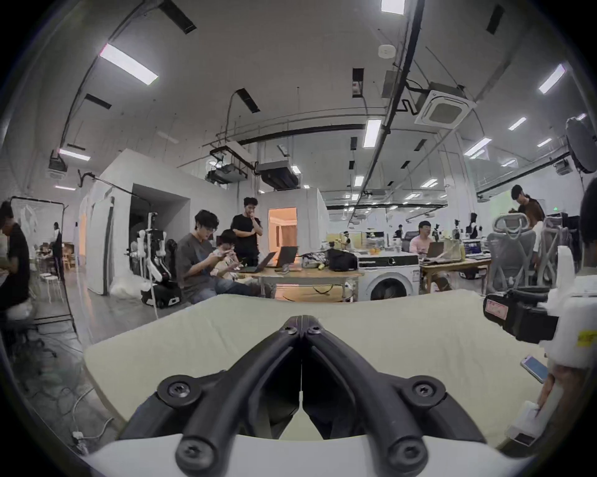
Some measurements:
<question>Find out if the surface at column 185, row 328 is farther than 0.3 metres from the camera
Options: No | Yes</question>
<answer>Yes</answer>
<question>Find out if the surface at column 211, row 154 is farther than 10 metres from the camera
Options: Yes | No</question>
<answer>No</answer>
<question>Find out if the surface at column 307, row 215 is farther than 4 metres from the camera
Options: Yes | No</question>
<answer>Yes</answer>
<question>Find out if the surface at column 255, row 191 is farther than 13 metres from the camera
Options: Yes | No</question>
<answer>No</answer>
